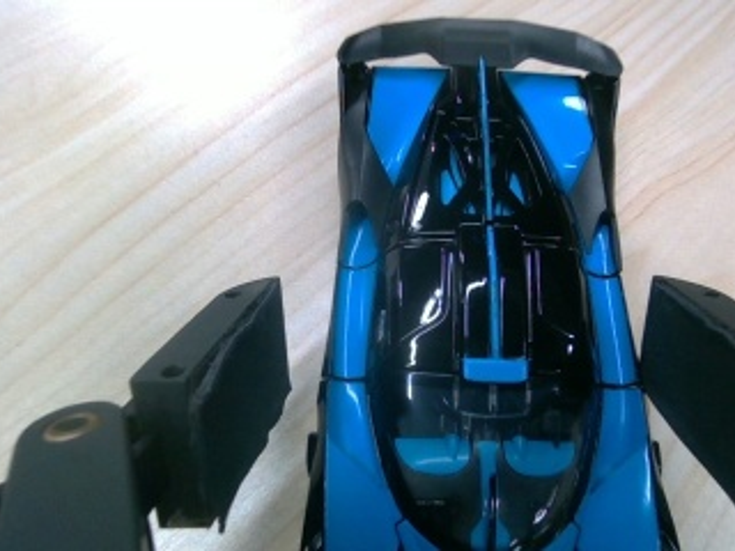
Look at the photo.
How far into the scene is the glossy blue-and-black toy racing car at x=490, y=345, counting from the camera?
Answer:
80 mm
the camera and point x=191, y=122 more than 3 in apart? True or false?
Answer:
true
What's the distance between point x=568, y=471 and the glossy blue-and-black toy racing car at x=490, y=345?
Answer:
30 mm
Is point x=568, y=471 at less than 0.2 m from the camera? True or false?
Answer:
true
